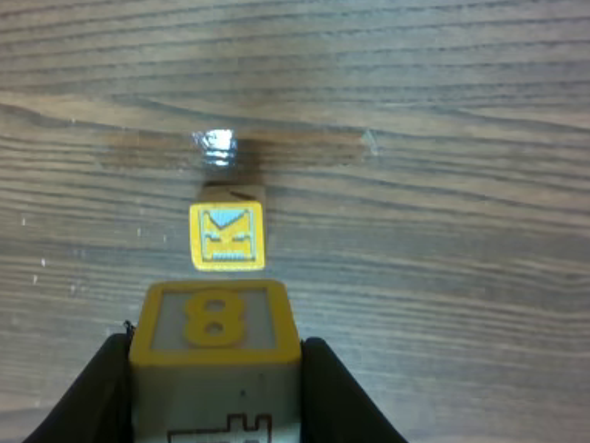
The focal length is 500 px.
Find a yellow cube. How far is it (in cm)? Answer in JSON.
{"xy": [215, 343], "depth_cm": 8.3}
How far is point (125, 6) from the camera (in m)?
0.222
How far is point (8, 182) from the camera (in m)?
0.246
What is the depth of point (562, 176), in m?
0.218
